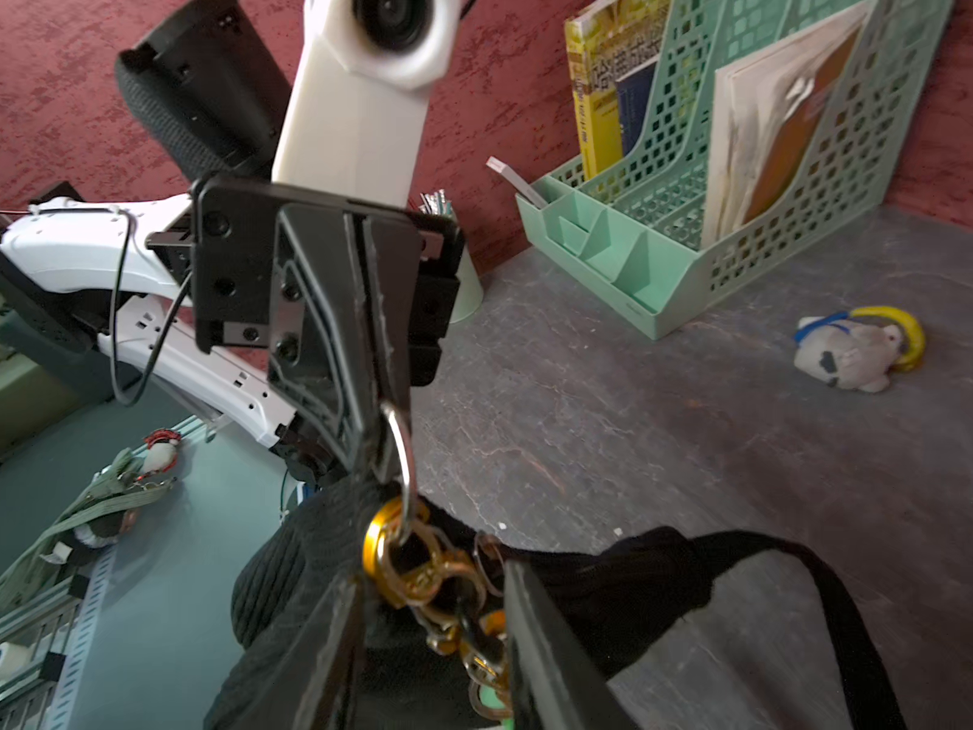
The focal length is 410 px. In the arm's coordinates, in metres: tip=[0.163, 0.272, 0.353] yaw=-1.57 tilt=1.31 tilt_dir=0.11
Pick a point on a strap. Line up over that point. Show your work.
Strap: pixel (866, 682)
Spot straight below the gripper: (431, 592)
Offset right in the image ≈ 0.184 m
Offset up in the image ≈ 0.031 m (measured in the arm's xy plane; from this camera angle, the point appears below the landing spot)
Image right, in the arm's axes = (cos(yaw), sin(yaw)) = (cos(-1.57), sin(-1.57)) = (0.001, -1.000)
Image up, in the arm's axes = (-sin(yaw), cos(yaw)) = (1.000, 0.001)
Move = offset right × image right + offset up × image up = 0.184 × (0.001, -1.000) + 0.031 × (1.000, 0.001) = (0.031, -0.184) m
Target = tip + move = (0.163, 0.272) + (0.031, -0.184) = (0.194, 0.088) m
Distance to move = √(0.031² + (-0.184)²) = 0.187 m
Lined up before the move (within 0.02 m)? 0.187 ≥ 0.02, so no
